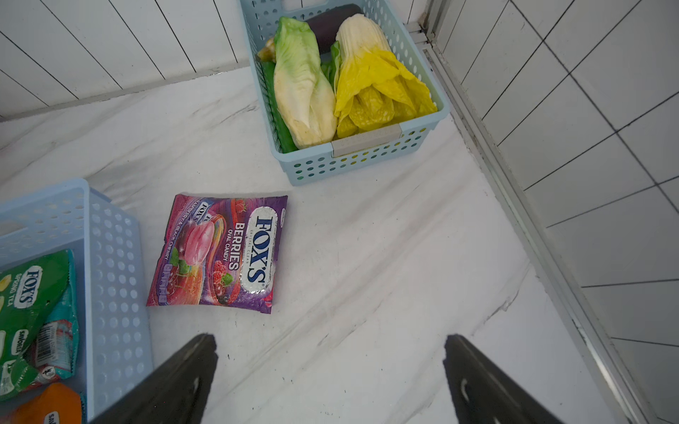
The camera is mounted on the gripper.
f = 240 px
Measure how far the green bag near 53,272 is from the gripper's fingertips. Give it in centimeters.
about 36 cm
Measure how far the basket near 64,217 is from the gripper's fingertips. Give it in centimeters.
about 36 cm
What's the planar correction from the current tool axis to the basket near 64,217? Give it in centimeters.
31 cm to the left, then 4 cm down
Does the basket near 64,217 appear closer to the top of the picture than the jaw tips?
yes
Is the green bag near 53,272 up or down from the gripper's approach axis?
down
